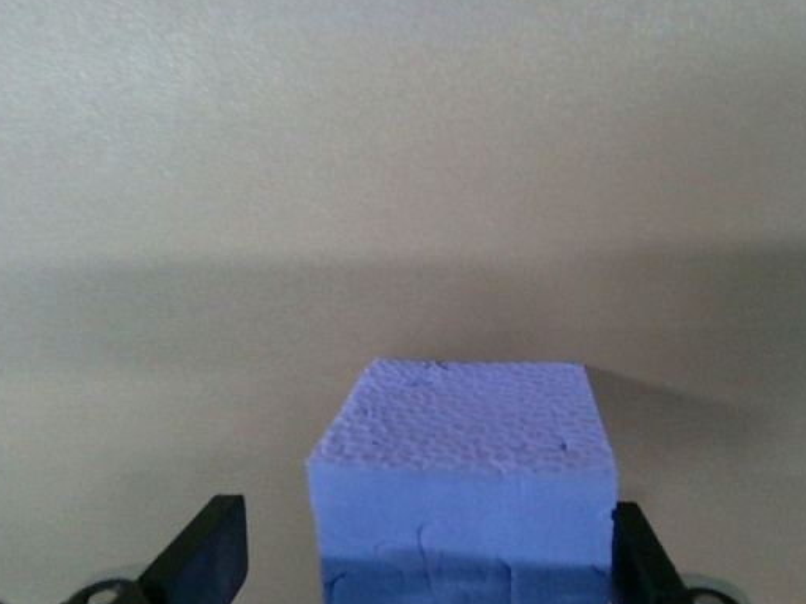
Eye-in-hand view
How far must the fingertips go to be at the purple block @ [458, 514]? Straight-line range from the fingertips to the purple block @ [458, 514]: 2.2 inches.
